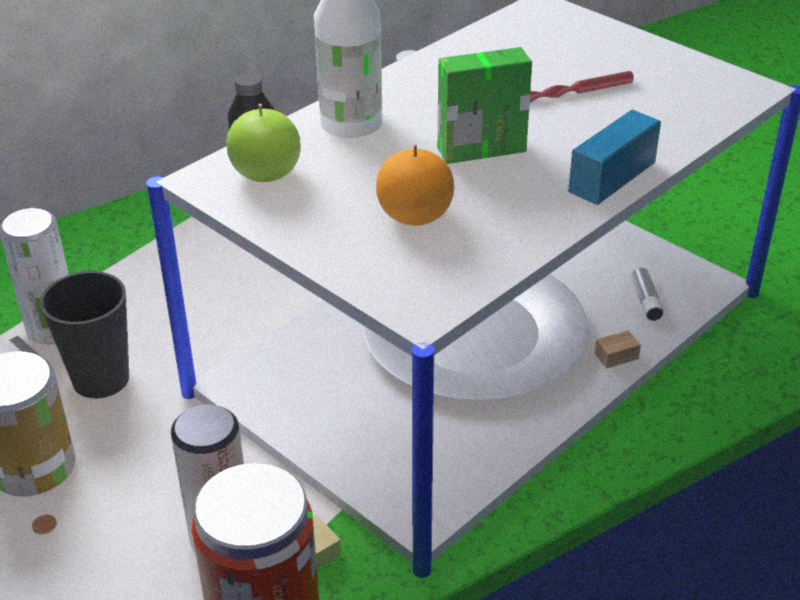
Operator: How far is the battery located at column 647, row 294 from where the picture was taken? I need it in cm.
Robot: 124.0 cm
Operator: If I'm looking through this camera, how far away is the jar located at column 255, row 536? I need it in cm.
Robot: 85.4 cm
Operator: Is the surface at column 549, row 348 nearer than 300 cm to the camera or not? True or false?
Robot: true
Operator: Where along the depth axis is the block located at column 614, row 156, counting from the camera? I need it in cm.
Robot: 97.7 cm
Operator: Guess how far the surface at column 510, row 174 is from the lens. I need it in cm.
Robot: 103.0 cm
